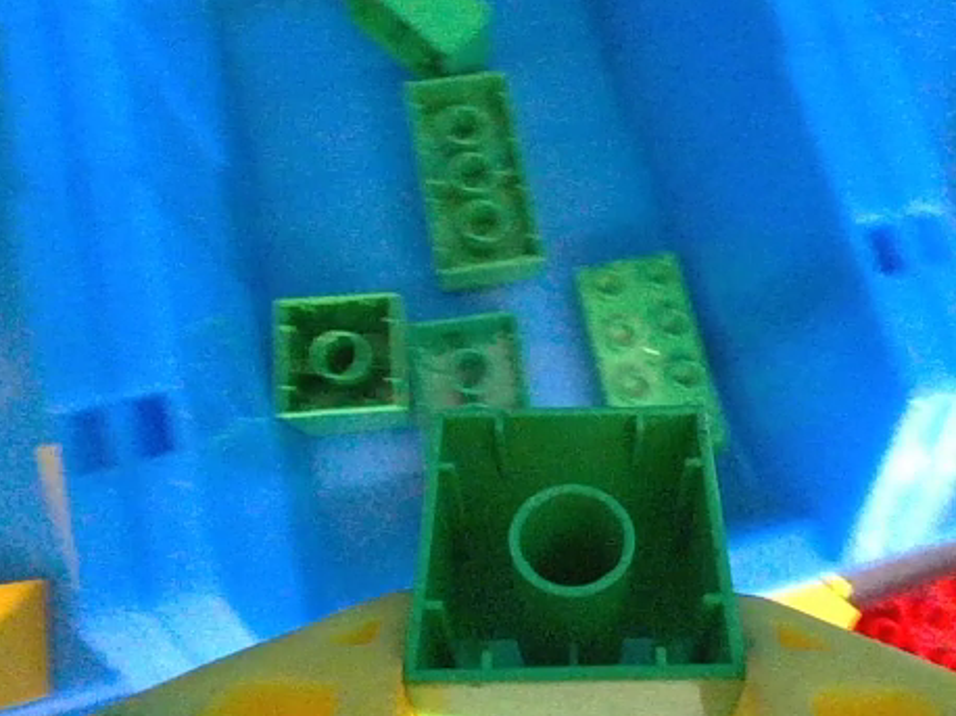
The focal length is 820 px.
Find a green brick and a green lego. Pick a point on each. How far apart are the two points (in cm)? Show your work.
Green brick: pixel (643, 337), depth ≈ 24.5 cm
Green lego: pixel (476, 199), depth ≈ 25.0 cm
Gap in the image plane ≈ 6.6 cm
Depth gap = 25.0 - 24.5 = 0.5 cm
Distance = sqrt(gap in the image plane^2 + depth gap^2) = sqrt(6.6^2 + 0.5^2) = 6.6 cm
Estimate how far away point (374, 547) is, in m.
0.240
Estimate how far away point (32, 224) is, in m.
0.144
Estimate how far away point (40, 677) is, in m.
0.221
